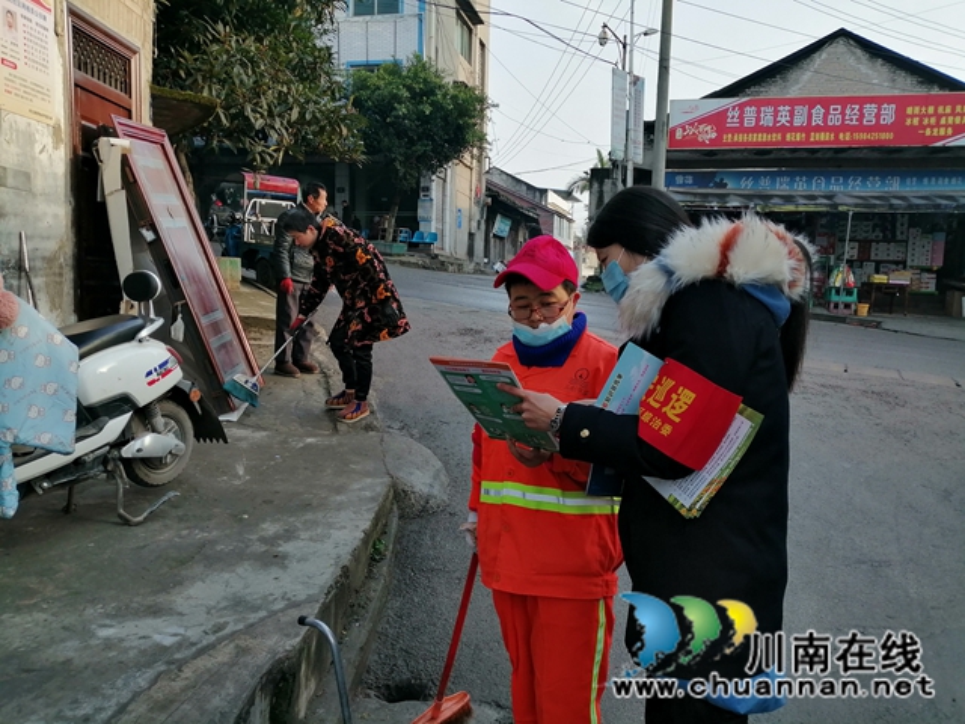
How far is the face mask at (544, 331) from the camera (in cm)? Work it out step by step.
Endpoints: (512, 334), (570, 329)
True size ≈ 13.8 cm
Apparent size = √((570 - 512)² + (334 - 329)²) = 58 px
Focal length ≈ 720 px
Distance = focal length × true size / apparent size = 720 × 13.8 / 58 = 171.3 cm
